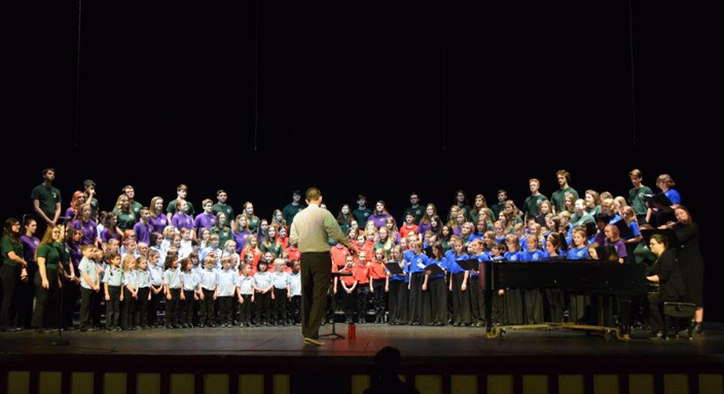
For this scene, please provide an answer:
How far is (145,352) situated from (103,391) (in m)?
0.44

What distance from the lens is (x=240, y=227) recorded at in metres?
12.1

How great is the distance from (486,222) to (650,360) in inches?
250

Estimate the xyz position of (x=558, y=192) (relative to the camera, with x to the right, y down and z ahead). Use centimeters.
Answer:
(332, -7, 1154)

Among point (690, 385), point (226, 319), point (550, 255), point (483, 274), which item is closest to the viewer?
point (690, 385)

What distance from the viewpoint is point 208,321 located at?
1060 cm

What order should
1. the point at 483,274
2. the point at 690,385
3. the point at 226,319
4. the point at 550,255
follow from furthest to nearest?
the point at 226,319 → the point at 550,255 → the point at 483,274 → the point at 690,385

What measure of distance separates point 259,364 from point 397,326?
552cm

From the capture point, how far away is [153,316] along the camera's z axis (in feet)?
34.0

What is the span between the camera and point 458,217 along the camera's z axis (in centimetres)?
1164

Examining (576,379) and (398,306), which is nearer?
(576,379)

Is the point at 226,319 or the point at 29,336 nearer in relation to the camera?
the point at 29,336

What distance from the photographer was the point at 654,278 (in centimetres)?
763

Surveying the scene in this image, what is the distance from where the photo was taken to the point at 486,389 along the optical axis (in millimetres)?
4964

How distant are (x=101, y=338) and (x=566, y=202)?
7001 mm

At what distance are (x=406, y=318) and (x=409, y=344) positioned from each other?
15.0ft

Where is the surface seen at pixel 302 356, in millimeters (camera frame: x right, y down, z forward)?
(-443, 1194, 5107)

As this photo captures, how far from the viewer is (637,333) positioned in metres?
8.26

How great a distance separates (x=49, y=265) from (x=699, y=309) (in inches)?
334

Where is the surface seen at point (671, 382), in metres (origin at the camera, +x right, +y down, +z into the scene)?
(2.23, 1.34, 4.95)

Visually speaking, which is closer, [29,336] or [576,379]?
[576,379]

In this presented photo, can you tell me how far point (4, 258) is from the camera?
9.71 metres

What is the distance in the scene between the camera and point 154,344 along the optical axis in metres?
6.49
